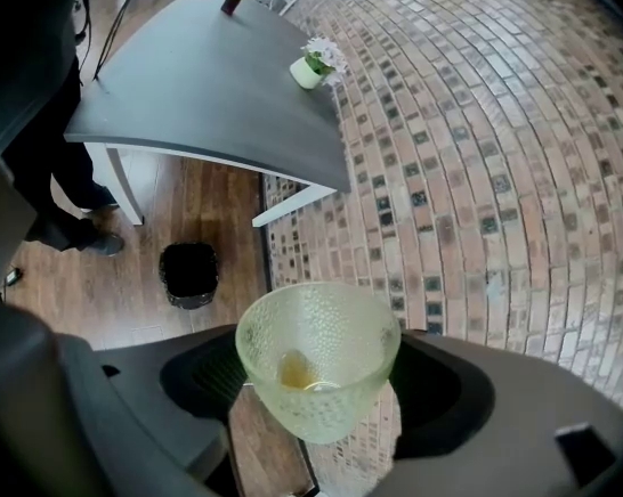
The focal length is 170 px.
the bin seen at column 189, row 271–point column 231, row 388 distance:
39.2 in
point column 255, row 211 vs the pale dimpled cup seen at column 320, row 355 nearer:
the pale dimpled cup seen at column 320, row 355
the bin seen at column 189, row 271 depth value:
32.9 in
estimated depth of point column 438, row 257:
17.0 in
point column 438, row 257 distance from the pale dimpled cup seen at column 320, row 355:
19.4 in
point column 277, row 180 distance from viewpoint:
41.0 in
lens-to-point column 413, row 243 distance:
19.1 in
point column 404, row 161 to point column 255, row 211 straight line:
39.1 in
